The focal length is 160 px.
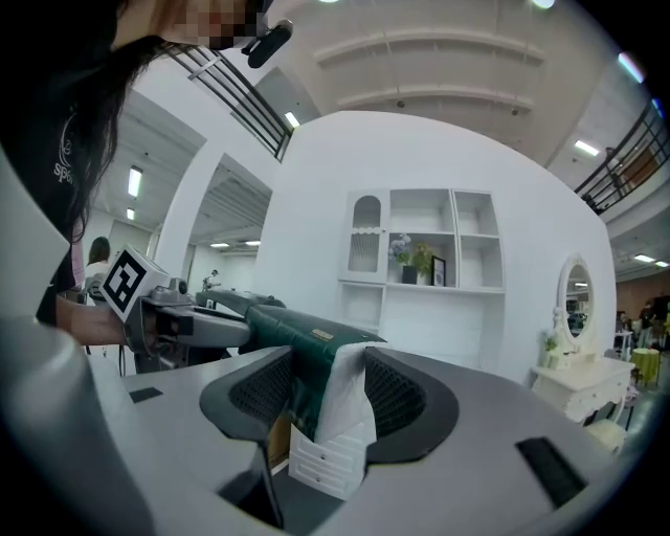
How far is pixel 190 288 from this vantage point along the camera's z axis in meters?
5.283

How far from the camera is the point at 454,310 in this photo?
2.969 ft

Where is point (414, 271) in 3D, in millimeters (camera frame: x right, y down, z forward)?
(487, 36, 903)

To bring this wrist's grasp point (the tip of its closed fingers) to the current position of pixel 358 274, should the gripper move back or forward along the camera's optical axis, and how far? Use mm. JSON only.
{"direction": "forward", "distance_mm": 857}

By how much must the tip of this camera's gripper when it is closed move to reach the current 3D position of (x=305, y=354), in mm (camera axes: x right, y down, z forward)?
(-14, 13, 1)

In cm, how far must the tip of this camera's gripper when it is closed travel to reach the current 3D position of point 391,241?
94.7

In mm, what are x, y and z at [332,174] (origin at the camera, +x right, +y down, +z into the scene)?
(-19, -1000, 1588)

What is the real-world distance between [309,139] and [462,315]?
9.025 ft

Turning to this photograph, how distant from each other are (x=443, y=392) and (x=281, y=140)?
3209 mm

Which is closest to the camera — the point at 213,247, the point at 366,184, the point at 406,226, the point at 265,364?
the point at 265,364

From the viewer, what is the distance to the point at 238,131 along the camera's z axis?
1303 millimetres

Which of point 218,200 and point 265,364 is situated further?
point 218,200

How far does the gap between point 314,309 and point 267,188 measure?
1.686 meters

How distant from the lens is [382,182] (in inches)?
52.21

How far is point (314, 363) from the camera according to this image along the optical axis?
10.3cm

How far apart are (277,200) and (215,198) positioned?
5.507ft

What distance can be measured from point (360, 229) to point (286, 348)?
0.988 meters

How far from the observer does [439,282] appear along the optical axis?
0.921 meters

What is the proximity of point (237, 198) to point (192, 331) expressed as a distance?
305.7cm

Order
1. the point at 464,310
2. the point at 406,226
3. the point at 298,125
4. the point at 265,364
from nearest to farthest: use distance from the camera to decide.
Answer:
the point at 265,364 → the point at 464,310 → the point at 406,226 → the point at 298,125

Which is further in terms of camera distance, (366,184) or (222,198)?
(222,198)

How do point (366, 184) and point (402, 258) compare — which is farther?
point (366, 184)

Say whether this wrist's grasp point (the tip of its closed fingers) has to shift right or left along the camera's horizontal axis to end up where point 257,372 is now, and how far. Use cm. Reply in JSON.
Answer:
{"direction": "left", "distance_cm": 3.4}

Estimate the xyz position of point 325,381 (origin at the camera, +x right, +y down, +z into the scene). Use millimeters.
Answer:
(-6, 82, 97)

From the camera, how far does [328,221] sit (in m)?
1.465

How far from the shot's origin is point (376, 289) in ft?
3.768

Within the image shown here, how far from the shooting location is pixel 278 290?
60.42 inches
